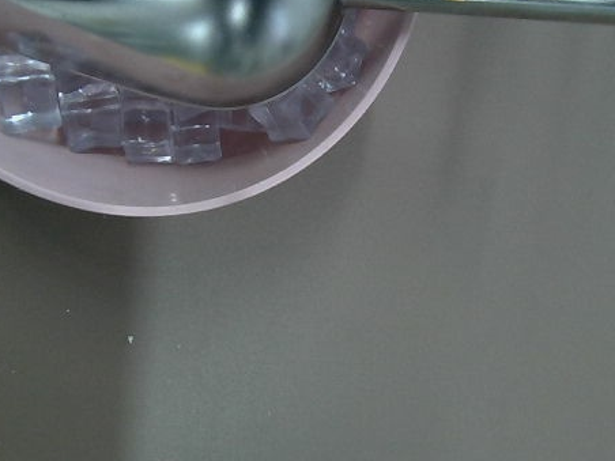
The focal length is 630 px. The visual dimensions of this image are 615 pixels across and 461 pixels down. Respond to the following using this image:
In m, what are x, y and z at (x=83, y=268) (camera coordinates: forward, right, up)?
(0.326, -0.115, -0.020)

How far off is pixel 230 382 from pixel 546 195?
19.7 cm

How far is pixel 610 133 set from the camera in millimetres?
331

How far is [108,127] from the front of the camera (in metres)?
0.266

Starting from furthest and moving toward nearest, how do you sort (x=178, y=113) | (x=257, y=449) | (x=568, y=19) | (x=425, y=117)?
(x=257, y=449), (x=425, y=117), (x=178, y=113), (x=568, y=19)

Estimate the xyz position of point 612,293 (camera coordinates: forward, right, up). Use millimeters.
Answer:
(345, 168, -34)

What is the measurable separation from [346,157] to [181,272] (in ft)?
0.344

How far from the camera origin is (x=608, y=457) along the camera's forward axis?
360 millimetres

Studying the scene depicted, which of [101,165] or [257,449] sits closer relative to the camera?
[101,165]

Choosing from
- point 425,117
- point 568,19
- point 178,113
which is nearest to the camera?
point 568,19

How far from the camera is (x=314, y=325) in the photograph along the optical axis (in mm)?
338

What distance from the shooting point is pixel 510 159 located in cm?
33.0

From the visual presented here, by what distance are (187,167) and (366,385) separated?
0.516 ft

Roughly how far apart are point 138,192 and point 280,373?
144 mm

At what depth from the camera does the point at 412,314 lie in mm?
340

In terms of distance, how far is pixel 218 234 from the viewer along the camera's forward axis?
0.327 metres

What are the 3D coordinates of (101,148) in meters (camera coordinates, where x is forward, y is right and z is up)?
(0.270, -0.088, 0.035)

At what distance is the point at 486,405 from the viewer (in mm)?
351

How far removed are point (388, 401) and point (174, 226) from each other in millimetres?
150

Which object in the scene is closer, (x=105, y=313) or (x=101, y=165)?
(x=101, y=165)

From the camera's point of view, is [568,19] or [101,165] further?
[101,165]

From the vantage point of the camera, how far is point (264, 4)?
0.679 ft

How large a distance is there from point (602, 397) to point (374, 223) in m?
0.165
